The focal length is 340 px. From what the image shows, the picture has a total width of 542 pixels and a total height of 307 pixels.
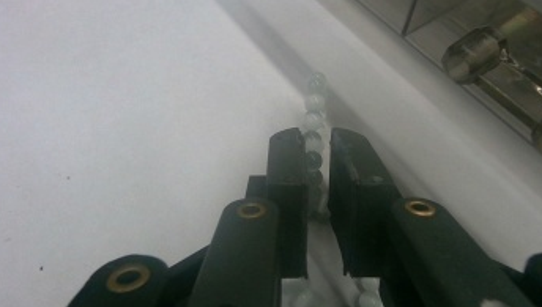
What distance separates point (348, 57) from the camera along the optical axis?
0.141m

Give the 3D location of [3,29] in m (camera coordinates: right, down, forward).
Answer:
(-0.114, -0.053, 0.154)

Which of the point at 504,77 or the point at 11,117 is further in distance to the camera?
the point at 11,117

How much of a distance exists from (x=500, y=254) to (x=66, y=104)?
15.8 cm

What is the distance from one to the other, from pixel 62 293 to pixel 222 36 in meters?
0.110

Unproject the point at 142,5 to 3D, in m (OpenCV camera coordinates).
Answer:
(-0.058, -0.068, 0.160)

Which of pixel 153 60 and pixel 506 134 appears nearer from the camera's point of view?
pixel 506 134

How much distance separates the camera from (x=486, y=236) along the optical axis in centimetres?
10.3

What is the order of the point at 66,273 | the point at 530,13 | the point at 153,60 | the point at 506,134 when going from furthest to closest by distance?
the point at 153,60, the point at 506,134, the point at 66,273, the point at 530,13

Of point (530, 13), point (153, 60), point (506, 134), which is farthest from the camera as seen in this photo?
point (153, 60)

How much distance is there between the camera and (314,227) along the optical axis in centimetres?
9.4

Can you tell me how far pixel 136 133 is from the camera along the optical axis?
0.411ft

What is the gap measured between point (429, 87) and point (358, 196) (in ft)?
0.270

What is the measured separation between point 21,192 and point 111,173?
0.028 metres

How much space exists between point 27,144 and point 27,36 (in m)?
0.056

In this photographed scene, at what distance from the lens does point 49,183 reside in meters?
0.116

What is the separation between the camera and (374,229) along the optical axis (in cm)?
7.4

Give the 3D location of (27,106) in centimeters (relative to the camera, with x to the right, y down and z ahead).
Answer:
(-9.0, -1.8, 13.3)

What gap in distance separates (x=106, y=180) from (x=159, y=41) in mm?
65

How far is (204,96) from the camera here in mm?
133

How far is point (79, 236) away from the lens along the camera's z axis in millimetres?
107

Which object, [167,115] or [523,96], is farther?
[167,115]

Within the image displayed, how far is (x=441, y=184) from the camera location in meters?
0.112
